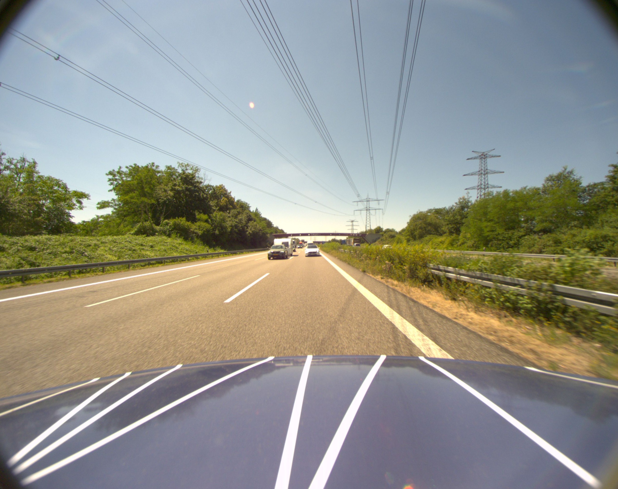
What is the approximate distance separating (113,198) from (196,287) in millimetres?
38958

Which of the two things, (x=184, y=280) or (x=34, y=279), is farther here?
(x=34, y=279)

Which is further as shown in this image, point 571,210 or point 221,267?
point 571,210

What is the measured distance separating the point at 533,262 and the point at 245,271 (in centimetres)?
2714

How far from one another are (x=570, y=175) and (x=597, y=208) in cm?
496

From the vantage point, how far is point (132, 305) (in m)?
6.45

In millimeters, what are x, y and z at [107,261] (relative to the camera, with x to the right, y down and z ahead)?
(-16052, 1159, 17153)

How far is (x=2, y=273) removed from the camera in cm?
1120

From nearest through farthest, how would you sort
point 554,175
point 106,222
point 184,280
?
1. point 184,280
2. point 554,175
3. point 106,222

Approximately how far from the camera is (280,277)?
11.2m

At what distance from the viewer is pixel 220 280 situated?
10565 mm

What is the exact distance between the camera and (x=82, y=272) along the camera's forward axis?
47.4ft

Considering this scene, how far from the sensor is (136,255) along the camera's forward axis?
20.7 metres

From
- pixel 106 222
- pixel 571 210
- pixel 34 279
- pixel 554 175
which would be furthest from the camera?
pixel 106 222

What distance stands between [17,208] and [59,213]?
5.11 metres

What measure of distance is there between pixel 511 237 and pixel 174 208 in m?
53.0

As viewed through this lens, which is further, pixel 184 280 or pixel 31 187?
pixel 31 187

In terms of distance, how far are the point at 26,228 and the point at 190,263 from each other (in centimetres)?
1308

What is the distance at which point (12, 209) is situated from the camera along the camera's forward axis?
1609 cm

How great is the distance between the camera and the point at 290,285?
884cm

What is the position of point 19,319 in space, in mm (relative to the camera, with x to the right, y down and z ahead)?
(-7360, 1823, 5488)

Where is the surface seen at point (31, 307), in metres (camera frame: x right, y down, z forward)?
(-8.40, 1.82, 6.54)

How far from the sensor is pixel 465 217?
42324mm
